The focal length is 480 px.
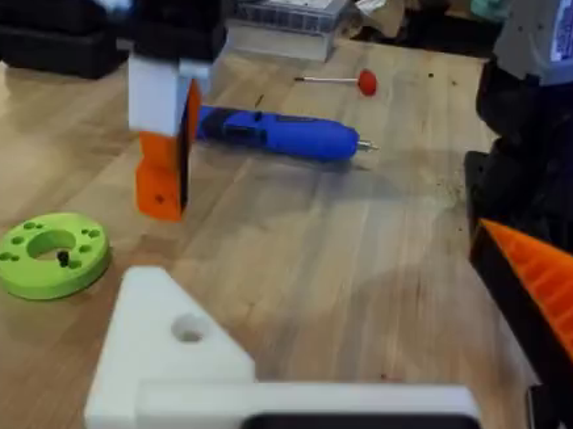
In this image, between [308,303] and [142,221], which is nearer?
[308,303]

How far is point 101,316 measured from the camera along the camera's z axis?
13.80 inches

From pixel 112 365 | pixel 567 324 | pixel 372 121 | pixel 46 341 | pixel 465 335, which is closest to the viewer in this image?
pixel 112 365

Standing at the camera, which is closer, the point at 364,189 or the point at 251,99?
the point at 364,189

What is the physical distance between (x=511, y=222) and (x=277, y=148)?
0.250m

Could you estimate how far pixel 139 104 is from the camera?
304mm

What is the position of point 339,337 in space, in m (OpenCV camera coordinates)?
(0.039, 0.092, 0.359)

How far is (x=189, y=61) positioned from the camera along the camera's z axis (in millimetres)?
284

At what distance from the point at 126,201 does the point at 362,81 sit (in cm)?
42.4

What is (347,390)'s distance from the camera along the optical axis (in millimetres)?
101

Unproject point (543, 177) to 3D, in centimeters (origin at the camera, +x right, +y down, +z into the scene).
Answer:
(22.5, -3.2, 43.8)

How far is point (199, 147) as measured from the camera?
563 mm

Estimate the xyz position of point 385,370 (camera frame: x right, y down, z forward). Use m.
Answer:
(0.069, 0.109, 0.340)

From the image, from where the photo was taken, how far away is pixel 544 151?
0.424 metres

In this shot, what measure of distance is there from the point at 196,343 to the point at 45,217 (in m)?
0.331

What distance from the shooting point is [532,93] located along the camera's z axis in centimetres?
39.2

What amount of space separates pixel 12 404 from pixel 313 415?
27.6 cm

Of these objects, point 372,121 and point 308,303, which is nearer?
point 308,303

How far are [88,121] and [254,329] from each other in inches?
15.19

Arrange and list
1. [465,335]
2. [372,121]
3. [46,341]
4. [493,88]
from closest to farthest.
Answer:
[46,341] < [465,335] < [493,88] < [372,121]

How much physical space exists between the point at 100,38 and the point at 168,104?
1.494 feet

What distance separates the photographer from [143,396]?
0.104 metres

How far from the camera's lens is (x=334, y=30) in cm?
80.4
